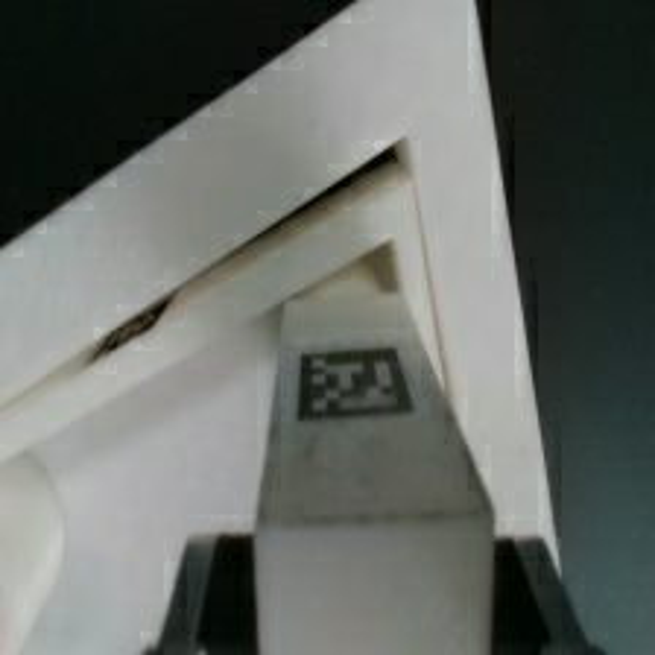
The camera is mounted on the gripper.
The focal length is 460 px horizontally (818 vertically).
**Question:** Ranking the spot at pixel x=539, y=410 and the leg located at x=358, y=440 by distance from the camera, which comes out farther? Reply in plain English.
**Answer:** Of the pair the spot at pixel x=539, y=410 and the leg located at x=358, y=440, the one farther out is the spot at pixel x=539, y=410.

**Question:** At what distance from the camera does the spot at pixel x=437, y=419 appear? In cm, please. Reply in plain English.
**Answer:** The camera is separated from the spot at pixel x=437, y=419 by 7.4 centimeters.

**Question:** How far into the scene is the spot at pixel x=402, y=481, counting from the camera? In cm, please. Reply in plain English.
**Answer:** Relative to the camera, the spot at pixel x=402, y=481 sits at a depth of 6.3 centimeters.

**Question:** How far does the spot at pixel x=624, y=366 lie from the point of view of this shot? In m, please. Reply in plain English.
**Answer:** The camera is separated from the spot at pixel x=624, y=366 by 0.153 meters.

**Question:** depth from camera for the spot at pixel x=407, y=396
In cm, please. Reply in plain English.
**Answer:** The camera sees the spot at pixel x=407, y=396 at a depth of 7.9 centimeters.

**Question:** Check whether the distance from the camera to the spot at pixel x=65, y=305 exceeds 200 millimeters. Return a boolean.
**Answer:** false

